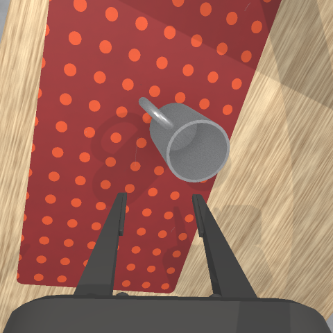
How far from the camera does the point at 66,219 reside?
0.378 meters

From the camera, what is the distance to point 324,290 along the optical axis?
561 millimetres

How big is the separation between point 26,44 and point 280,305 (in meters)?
0.325

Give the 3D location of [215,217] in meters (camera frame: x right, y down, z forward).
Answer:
(0.076, 0.080, 0.434)

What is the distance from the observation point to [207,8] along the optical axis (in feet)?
1.042

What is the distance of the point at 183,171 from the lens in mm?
304

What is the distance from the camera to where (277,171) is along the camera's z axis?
1.400ft

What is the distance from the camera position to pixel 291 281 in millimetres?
530

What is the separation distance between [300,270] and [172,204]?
0.298m

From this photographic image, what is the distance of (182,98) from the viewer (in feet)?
1.151

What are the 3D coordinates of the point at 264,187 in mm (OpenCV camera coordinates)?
(149, 33, 433)

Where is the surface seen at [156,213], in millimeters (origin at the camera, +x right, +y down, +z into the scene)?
(-15, 69, 407)

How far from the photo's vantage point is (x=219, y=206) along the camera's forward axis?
1.404 feet

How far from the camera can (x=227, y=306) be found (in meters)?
0.094

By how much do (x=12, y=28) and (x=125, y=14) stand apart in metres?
0.121
